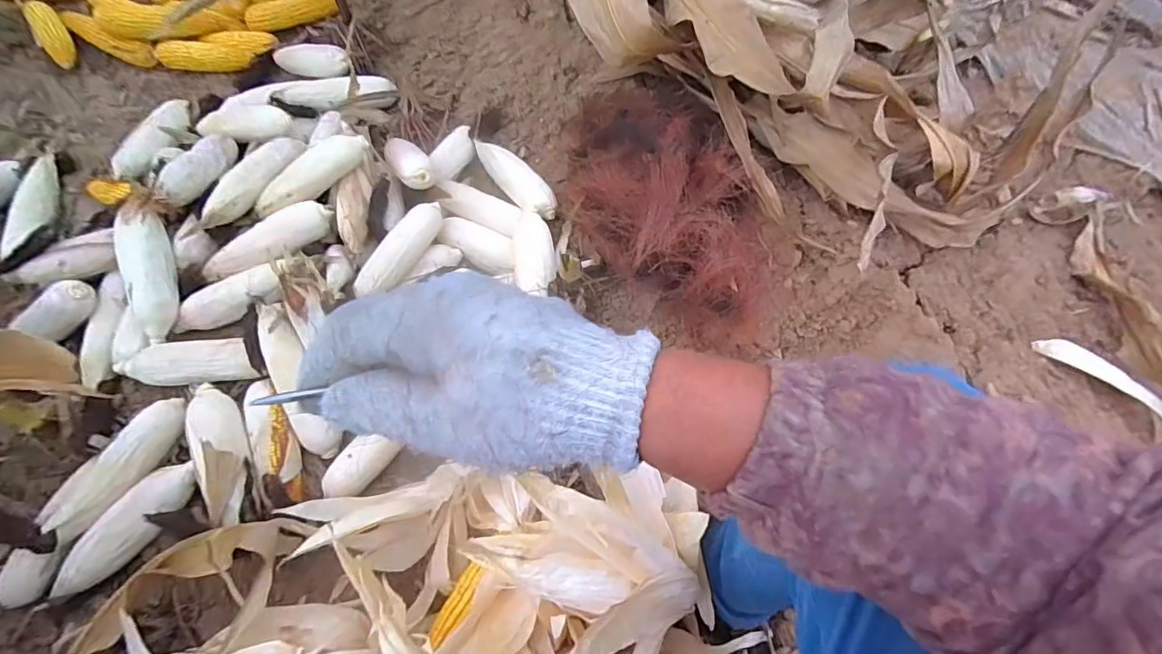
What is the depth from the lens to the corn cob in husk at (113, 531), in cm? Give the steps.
Edge pixels: (47, 599), (193, 463)
Real span across the view ≈ 25.1 cm
Span in pixels = √((193 − 47)² + (599 − 463)²) = 200 px
Focal length ≈ 510 px
Distance from the camera = focal length × real span ÷ span in pixels = 510 × 25.1 ÷ 200 = 64.0 cm
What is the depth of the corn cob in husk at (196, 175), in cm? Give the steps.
Edge pixels: (157, 199), (233, 140)
Real span across the view ≈ 15.3 cm
Span in pixels = √((233 − 157)² + (199 − 140)²) = 96 px
Distance from the camera = focal length × real span ÷ span in pixels = 510 × 15.3 ÷ 96 = 81.3 cm
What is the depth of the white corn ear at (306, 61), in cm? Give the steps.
Edge pixels: (273, 60), (349, 60)
Real span across the view ≈ 14.8 cm
Span in pixels = 349 − 273 = 76 px
Distance from the camera = focal length × real span ÷ span in pixels = 510 × 14.8 ÷ 76 = 99.3 cm
